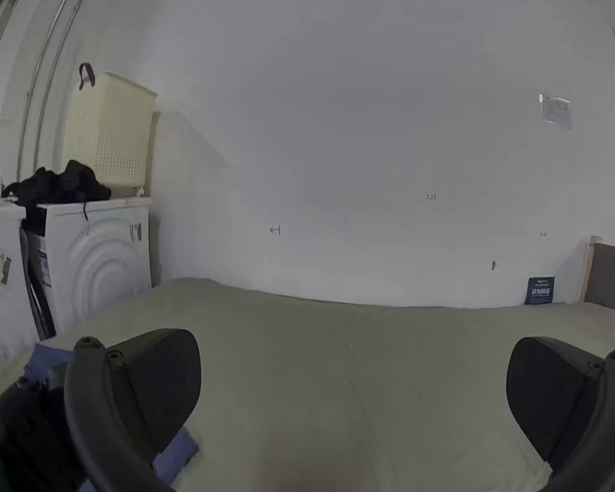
the surface at [369, 250] depth ... 1115 mm
the surface at [255, 206] z-depth ... 1178 mm
the surface at [515, 8] to the surface at [544, 66] dist ... 371 mm
range the surface at [520, 290] to the surface at [373, 27] ... 1425 mm
camera range to the surface at [520, 290] ... 1023 mm
distance camera to the surface at [197, 192] ... 1223 mm
